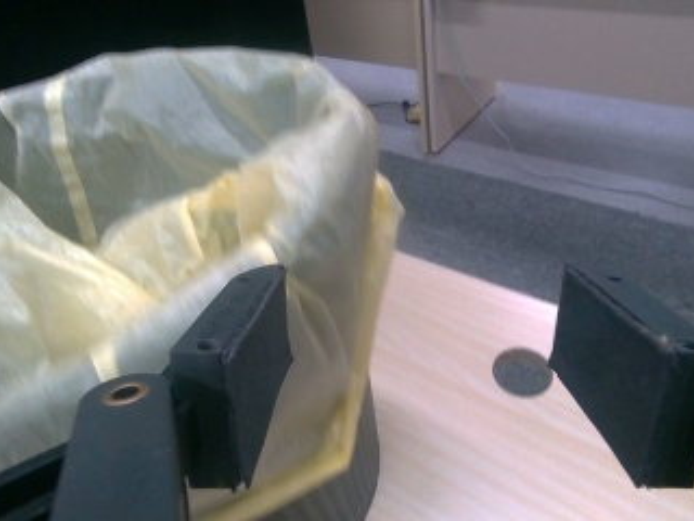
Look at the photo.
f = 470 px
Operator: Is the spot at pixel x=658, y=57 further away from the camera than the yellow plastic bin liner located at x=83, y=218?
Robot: Yes
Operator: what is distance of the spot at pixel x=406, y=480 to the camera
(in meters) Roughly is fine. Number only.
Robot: 0.35
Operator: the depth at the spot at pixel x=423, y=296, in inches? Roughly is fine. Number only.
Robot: 19
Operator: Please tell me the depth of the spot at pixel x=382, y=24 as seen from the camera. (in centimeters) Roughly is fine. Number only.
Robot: 167
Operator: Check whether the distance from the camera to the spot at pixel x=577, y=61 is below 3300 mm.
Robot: Yes
